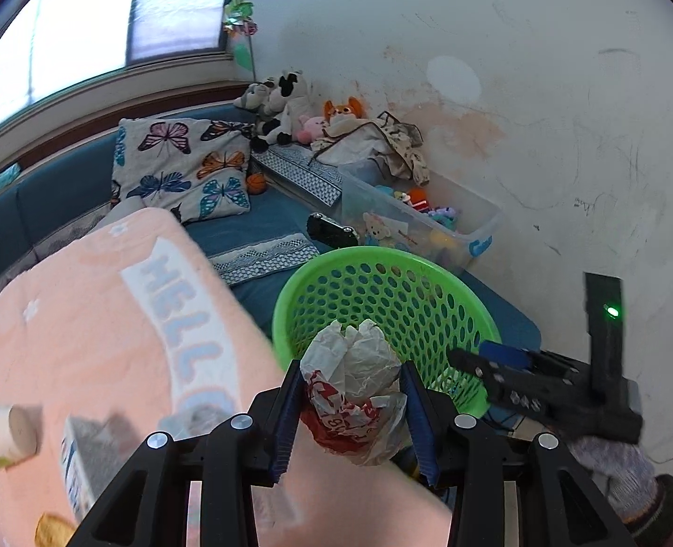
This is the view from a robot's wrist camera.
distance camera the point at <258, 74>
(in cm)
Approximately 128 cm.
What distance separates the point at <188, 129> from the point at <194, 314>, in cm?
~97 cm
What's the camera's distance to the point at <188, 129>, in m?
Somewhere near 0.92 m.
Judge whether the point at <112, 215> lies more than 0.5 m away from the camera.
Yes
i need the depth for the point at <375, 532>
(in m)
Approximately 0.16 m.
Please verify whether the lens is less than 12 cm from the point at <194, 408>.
No
